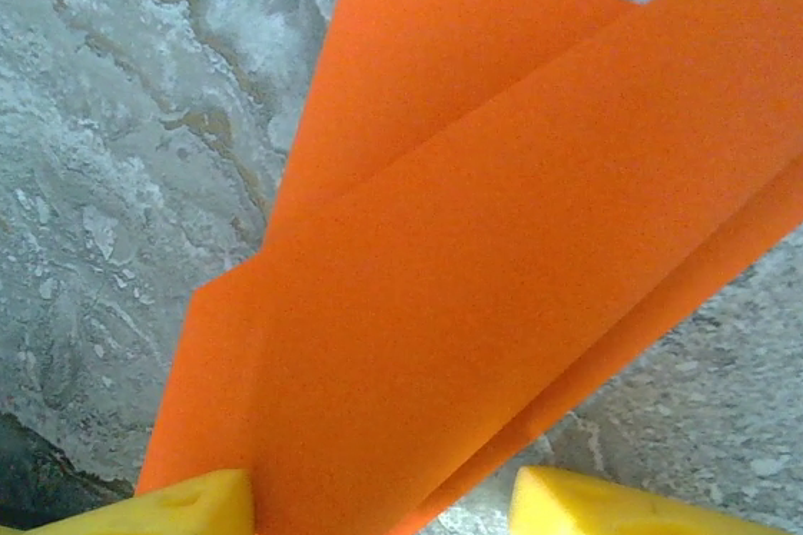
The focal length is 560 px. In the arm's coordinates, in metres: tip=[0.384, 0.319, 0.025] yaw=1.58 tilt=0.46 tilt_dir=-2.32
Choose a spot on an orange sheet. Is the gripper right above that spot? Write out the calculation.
Orange sheet: pixel (649, 196)
Spot straight below the gripper: (388, 493)
Error right in the image ≈ 0.038 m
Error up in the image ≈ 0.049 m
Image right, in the arm's axes = (cos(yaw), sin(yaw)) = (cos(1.58), sin(1.58)) = (-0.009, 1.000)
Image up, in the arm's axes = (-sin(yaw), cos(yaw)) = (-1.000, -0.009)
Move = error right × image right + error up × image up = 0.038 × (-0.009, 1.000) + 0.049 × (-1.000, -0.009) = (-0.049, 0.038) m
Target = tip + move = (0.384, 0.319) + (-0.049, 0.038) = (0.335, 0.357) m
Distance to move = √((-0.049)² + 0.038²) = 0.062 m
Lined up (within 0.02 m)? 0.062 ≥ 0.02, so no
